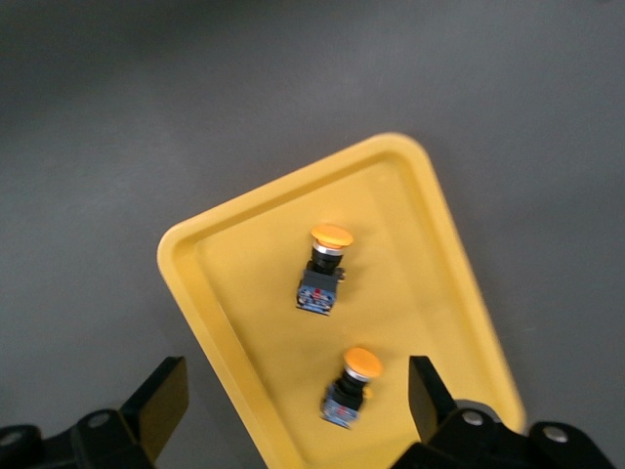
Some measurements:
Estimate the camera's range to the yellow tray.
379 millimeters.

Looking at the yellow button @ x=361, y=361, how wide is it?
37 millimeters.

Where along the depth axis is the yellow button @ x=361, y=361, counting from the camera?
370 millimeters.

